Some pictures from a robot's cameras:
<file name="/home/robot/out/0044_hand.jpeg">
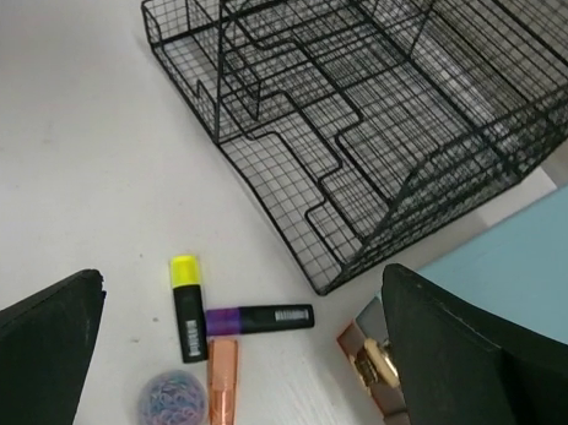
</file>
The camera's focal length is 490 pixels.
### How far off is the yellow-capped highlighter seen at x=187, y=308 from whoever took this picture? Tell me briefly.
About 457 mm.

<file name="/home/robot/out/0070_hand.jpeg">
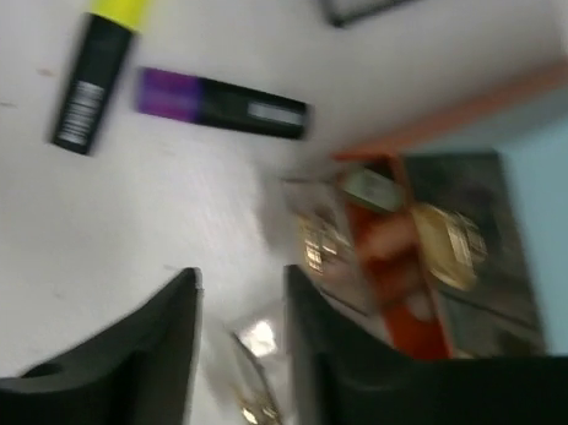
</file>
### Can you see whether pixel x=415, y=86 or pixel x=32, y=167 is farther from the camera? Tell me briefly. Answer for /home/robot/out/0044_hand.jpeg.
Pixel x=415, y=86.

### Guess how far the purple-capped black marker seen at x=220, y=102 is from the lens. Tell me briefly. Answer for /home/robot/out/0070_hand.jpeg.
Close to 276 mm.

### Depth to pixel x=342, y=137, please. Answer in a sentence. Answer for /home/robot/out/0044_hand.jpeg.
Pixel x=342, y=137 sits about 590 mm away.

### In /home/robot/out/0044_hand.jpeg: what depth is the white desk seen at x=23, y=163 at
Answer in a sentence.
I'd estimate 525 mm.

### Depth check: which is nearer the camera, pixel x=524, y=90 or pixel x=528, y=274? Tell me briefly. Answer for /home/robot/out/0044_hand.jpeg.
Pixel x=528, y=274, it seems.

